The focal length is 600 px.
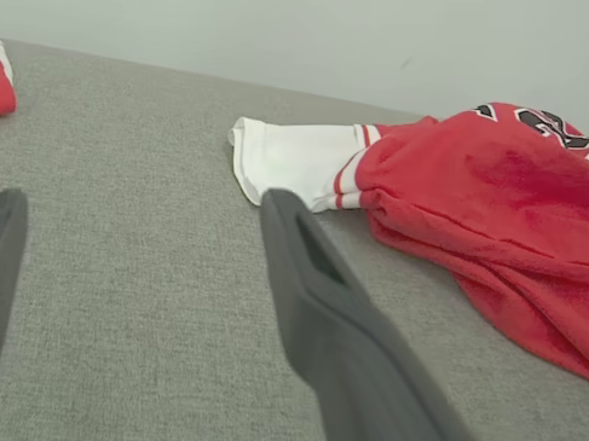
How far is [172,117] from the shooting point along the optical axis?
14.64 inches

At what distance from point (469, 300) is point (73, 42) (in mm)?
475

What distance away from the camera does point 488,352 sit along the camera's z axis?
307mm

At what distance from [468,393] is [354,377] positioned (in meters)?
0.23

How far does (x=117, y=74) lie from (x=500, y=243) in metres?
0.26

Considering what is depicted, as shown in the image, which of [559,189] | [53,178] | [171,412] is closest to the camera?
[171,412]

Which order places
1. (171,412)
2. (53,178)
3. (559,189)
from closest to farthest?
(171,412) < (53,178) < (559,189)

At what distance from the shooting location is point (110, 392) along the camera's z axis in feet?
0.72

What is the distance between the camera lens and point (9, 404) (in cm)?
20.2

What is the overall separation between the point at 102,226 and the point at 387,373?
223 mm

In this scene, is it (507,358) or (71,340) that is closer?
(71,340)

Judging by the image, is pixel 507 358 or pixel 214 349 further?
pixel 507 358

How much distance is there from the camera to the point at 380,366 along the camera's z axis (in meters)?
0.08

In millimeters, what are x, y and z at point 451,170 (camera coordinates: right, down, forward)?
(75, -26, 322)

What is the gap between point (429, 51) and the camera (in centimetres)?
70.4

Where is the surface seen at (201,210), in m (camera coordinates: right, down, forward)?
(-0.048, -0.005, 0.307)

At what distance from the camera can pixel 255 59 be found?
0.66 meters

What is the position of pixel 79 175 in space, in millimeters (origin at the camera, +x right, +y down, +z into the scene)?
(-111, -22, 295)

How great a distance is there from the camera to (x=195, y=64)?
2.114 ft

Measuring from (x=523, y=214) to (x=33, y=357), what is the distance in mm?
248

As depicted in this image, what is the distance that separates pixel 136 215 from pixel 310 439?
12.5cm

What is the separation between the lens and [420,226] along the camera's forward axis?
313 mm
